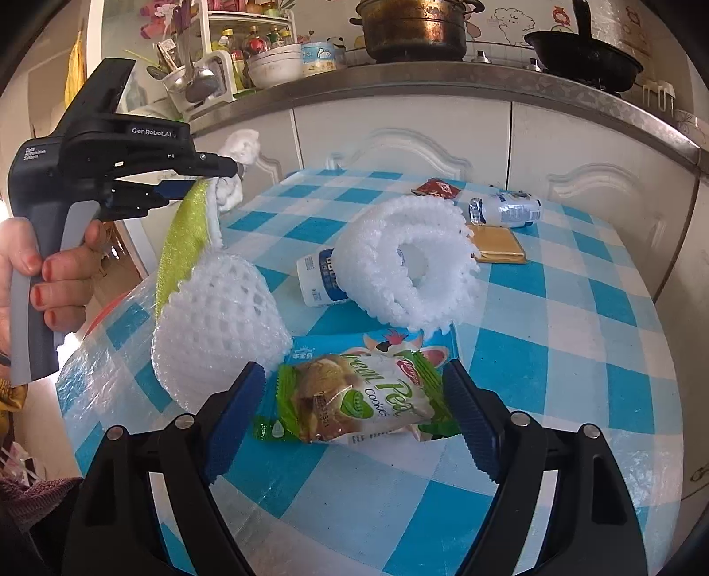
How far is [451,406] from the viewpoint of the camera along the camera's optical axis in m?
0.101

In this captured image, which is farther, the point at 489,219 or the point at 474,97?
the point at 474,97

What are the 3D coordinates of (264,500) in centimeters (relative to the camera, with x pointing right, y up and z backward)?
(-4.9, -10.9, -10.7)

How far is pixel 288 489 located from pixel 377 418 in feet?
0.213

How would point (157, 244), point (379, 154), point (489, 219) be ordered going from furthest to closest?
point (157, 244) → point (379, 154) → point (489, 219)

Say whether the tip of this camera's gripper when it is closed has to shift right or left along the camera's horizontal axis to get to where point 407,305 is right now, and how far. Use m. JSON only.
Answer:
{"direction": "right", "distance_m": 0.026}

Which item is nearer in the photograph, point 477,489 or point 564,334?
point 477,489

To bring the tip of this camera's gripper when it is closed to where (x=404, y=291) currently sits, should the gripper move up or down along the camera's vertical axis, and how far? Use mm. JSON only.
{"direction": "up", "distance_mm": 37}

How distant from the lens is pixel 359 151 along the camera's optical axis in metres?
0.470

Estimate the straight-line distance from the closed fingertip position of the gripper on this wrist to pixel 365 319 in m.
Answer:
0.074

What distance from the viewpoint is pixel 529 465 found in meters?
0.050

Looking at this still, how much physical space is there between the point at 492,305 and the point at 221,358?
0.193 meters

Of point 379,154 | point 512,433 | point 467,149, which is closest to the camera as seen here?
point 512,433

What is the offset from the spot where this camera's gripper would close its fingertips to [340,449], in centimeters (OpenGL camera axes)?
(-1.0, -4.7, -0.1)

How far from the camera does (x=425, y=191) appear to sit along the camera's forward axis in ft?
1.134

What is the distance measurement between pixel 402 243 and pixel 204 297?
0.107 metres

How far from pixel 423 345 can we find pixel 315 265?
92 mm

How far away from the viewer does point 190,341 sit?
0.121 meters

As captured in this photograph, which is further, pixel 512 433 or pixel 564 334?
pixel 564 334

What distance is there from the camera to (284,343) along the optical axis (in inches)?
5.89

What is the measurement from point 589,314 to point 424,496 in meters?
0.202

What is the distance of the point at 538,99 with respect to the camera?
0.853 feet

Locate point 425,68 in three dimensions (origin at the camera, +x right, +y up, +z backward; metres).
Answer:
(0.104, 0.341, -0.298)

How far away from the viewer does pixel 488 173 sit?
39.2cm

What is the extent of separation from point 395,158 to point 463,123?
14.2 cm

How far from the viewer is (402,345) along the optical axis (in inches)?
6.28

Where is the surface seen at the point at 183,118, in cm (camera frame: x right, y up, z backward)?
(-51.9, 52.5, -56.8)
